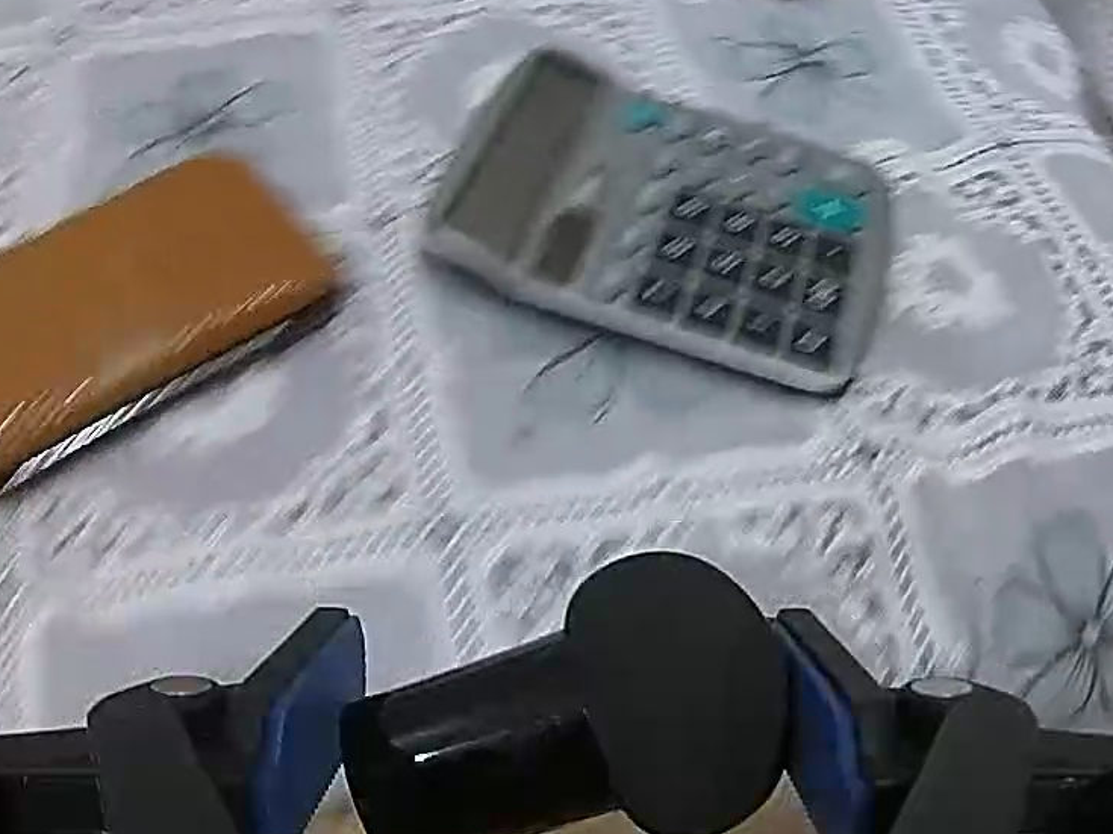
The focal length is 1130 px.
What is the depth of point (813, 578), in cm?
29.8
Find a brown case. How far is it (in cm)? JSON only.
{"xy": [185, 276], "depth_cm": 32.9}
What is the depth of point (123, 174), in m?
0.384
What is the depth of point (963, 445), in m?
0.325
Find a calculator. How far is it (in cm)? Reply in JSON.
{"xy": [682, 227], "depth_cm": 36.9}
